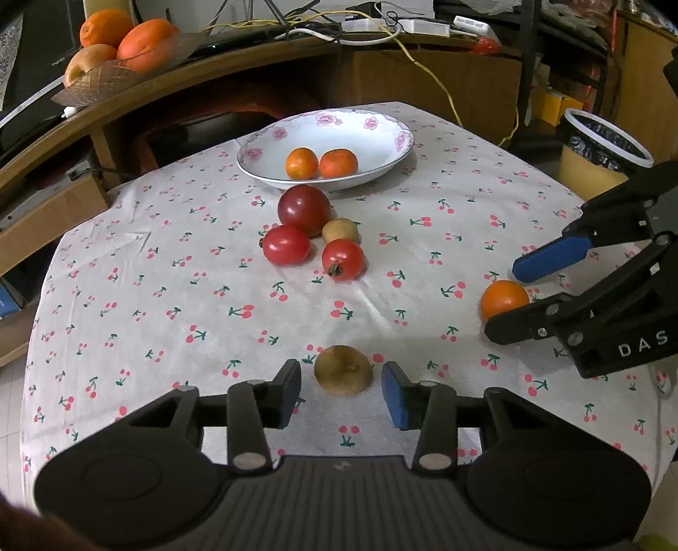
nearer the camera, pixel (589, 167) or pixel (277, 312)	Pixel (277, 312).
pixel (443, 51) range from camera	0.44 meters.
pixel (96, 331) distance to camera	0.20 meters.
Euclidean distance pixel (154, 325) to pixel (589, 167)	0.81 meters.
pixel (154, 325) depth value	0.20 meters.
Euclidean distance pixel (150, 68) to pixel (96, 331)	0.32 meters.
